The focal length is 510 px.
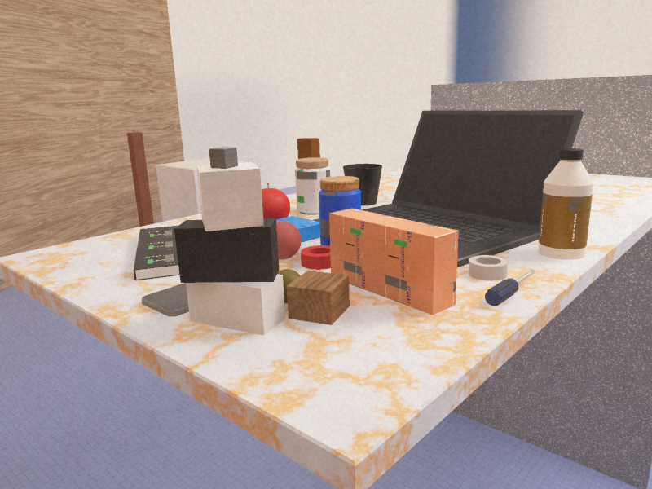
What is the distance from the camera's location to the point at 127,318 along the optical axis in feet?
1.883

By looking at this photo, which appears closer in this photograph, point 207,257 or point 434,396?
point 434,396

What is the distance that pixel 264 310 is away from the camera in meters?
0.517

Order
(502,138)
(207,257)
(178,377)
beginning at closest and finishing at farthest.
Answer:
(178,377) → (207,257) → (502,138)

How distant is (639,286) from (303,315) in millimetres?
1240

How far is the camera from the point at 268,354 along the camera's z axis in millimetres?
481

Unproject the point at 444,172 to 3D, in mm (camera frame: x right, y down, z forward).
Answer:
(229, -139, 990)

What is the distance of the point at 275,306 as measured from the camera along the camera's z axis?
537 mm

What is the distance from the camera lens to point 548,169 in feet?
2.736

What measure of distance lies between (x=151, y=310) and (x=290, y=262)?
0.220m

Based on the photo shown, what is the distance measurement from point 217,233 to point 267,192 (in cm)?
42.5

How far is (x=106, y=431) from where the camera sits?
1.893 meters

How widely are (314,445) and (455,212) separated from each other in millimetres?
670

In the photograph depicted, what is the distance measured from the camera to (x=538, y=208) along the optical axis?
831mm

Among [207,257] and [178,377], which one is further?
[207,257]

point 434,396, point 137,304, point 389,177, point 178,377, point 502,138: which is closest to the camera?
point 434,396

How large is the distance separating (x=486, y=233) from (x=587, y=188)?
0.556ft

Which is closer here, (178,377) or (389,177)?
(178,377)

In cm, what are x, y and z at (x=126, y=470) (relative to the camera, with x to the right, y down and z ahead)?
(-65.5, 74.3, 168.8)

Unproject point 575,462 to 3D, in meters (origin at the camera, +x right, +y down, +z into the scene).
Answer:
(0.805, 0.703, 1.656)

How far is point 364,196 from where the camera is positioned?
110.6 cm

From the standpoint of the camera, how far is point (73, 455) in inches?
69.74

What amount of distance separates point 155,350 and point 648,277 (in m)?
1.374
